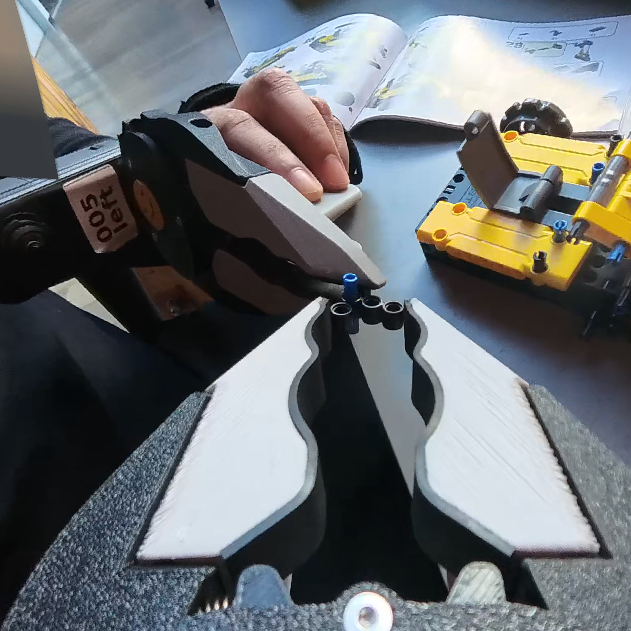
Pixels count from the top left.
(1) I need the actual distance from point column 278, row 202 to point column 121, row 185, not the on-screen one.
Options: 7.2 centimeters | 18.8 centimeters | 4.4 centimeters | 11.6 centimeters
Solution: 11.6 centimeters
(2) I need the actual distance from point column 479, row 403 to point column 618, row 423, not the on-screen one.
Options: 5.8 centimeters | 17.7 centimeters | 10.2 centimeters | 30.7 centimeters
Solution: 10.2 centimeters
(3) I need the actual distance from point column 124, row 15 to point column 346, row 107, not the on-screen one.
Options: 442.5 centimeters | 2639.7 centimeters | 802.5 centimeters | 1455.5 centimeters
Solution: 442.5 centimeters
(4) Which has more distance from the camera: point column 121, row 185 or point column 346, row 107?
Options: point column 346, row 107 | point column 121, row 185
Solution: point column 346, row 107
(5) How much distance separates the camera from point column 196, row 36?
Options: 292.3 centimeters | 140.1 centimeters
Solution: 292.3 centimeters
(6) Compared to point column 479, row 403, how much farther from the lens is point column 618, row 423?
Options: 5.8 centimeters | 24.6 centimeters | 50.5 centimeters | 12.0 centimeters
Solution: 5.8 centimeters
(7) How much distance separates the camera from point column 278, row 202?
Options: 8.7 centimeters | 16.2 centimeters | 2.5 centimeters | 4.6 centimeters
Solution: 16.2 centimeters
